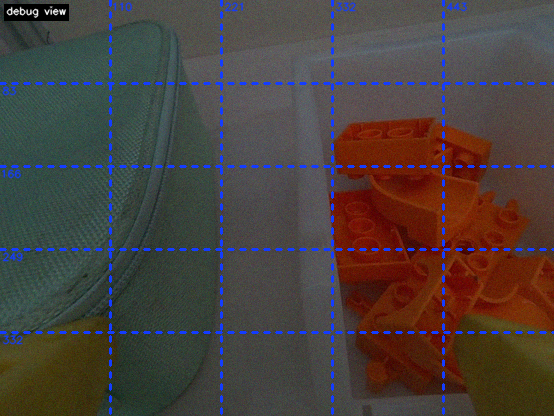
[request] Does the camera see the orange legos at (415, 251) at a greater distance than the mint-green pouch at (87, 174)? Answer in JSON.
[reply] {"answer": true}
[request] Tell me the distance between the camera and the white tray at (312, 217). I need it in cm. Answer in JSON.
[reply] {"answer_cm": 10.3}
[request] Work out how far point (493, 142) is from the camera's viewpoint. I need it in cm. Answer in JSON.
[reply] {"answer_cm": 19.0}
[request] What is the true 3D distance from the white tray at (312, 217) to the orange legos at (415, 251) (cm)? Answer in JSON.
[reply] {"answer_cm": 7.3}
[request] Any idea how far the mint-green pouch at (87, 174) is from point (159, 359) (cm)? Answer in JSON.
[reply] {"answer_cm": 7.0}
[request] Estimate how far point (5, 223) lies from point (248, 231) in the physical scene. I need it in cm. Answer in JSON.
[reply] {"answer_cm": 11.9}
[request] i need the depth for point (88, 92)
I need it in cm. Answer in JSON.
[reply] {"answer_cm": 16.3}
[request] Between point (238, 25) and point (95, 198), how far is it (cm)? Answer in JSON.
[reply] {"answer_cm": 37.2}
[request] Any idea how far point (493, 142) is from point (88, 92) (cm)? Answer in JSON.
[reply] {"answer_cm": 21.5}
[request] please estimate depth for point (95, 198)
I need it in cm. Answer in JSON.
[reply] {"answer_cm": 10.5}
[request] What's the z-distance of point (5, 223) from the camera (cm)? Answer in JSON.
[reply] {"answer_cm": 10.8}
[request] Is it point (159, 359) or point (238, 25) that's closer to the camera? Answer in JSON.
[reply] {"answer": "point (159, 359)"}
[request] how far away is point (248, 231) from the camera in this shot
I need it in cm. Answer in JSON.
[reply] {"answer_cm": 20.4}
